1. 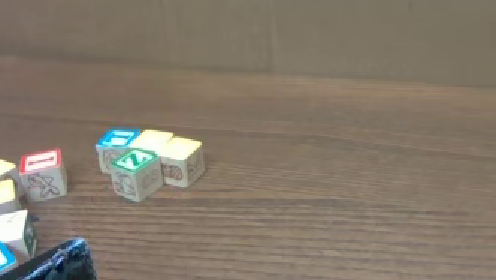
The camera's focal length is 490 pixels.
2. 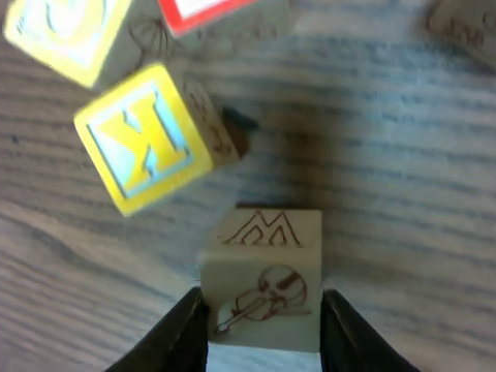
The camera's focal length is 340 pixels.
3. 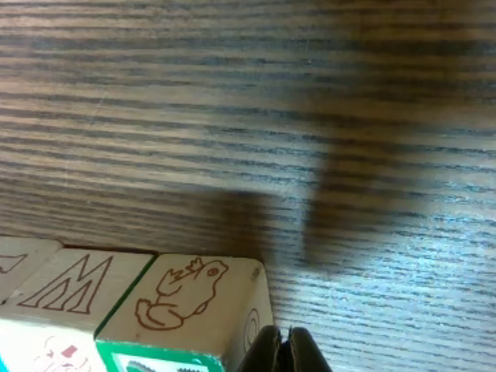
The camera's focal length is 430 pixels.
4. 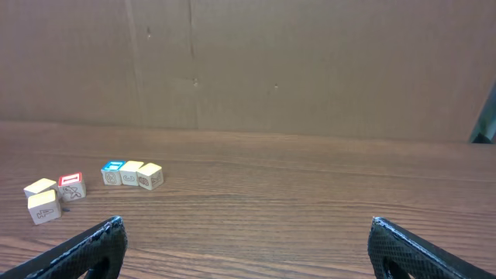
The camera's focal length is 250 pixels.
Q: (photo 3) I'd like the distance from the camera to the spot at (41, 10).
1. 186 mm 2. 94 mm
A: 2
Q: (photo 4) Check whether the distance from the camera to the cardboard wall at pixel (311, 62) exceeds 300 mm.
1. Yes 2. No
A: 1
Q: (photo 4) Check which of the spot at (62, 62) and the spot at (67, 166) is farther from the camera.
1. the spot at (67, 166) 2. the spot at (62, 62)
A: 2
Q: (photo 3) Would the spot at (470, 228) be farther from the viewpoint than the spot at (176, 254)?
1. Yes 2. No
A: 2
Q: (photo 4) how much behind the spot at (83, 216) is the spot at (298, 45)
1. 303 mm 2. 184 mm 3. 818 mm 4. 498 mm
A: 2
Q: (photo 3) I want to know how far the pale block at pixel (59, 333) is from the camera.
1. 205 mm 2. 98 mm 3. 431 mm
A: 2
